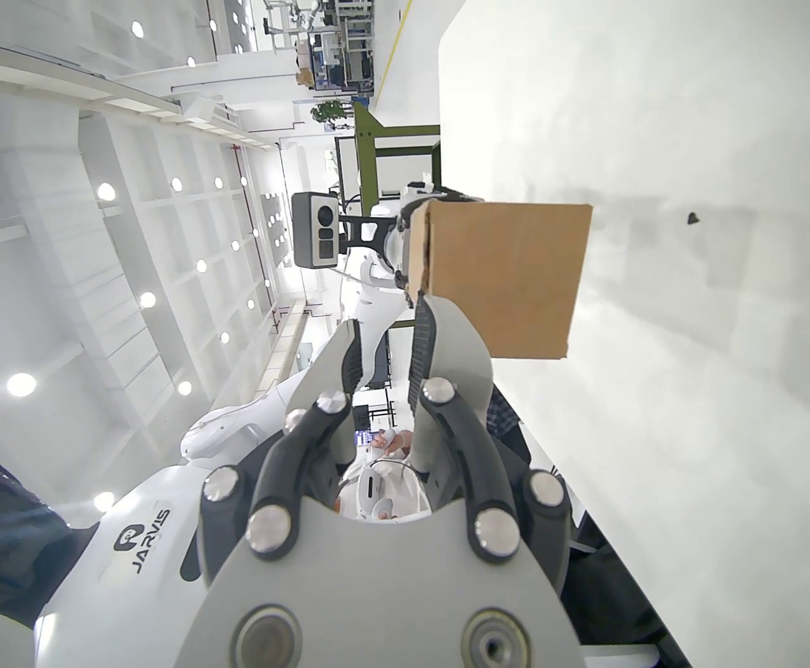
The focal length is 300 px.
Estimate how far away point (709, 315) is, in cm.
17.8
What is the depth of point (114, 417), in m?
3.526
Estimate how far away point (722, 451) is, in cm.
17.5
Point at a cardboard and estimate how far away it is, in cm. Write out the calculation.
Location: (510, 263)
Opposite edges: (496, 356), (501, 203)
Span in pixels = √((501 - 496)² + (356 - 203)²) = 153 px
Real span ≈ 8.6 cm
Distance from the camera = focal length · real span / span in pixels = 300 · 8.6 / 153 = 16.9 cm
